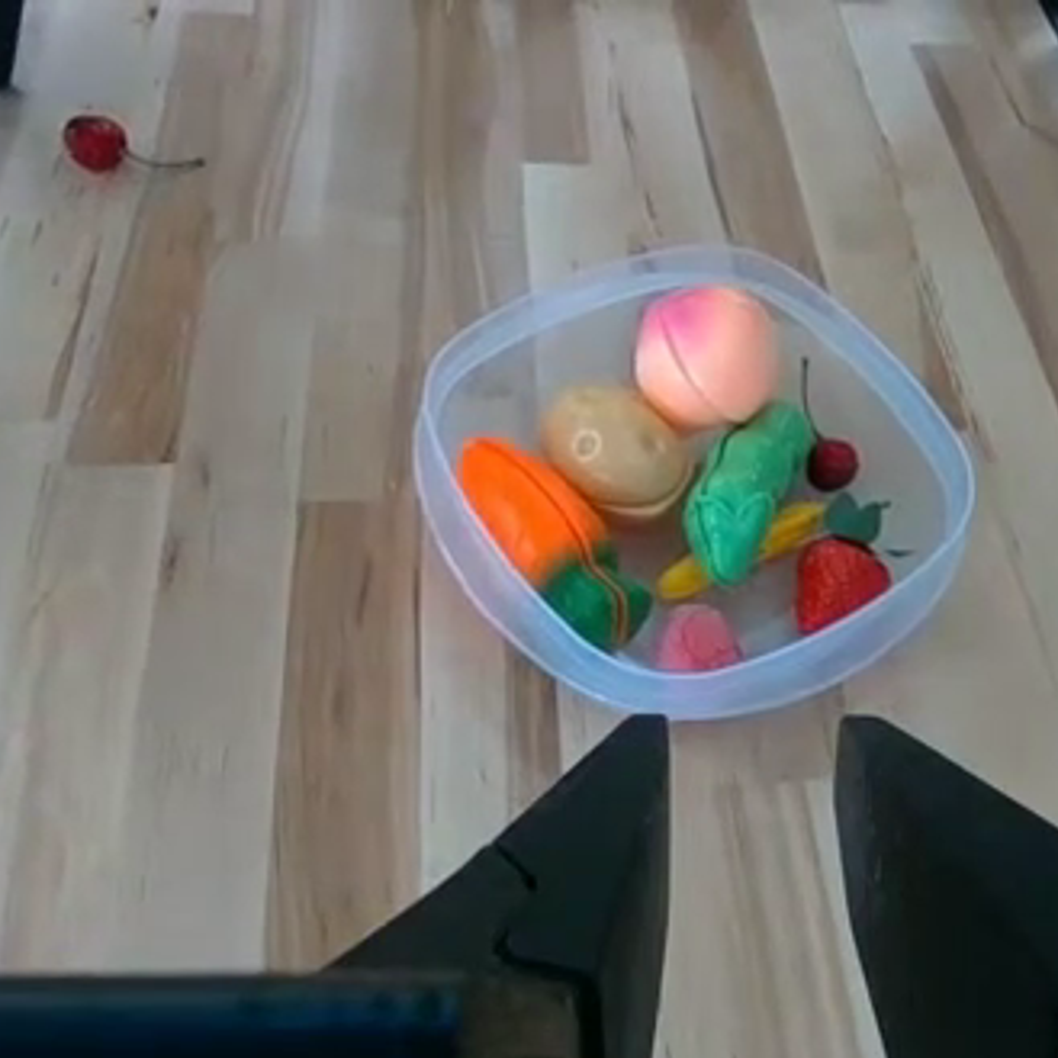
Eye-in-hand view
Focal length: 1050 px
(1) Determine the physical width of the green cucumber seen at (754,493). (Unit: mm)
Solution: 28 mm
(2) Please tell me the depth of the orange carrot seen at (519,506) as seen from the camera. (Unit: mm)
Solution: 337 mm
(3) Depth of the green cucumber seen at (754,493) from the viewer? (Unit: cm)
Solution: 34.4 cm
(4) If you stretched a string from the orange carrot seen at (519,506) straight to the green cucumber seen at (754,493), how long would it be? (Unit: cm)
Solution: 7.7 cm
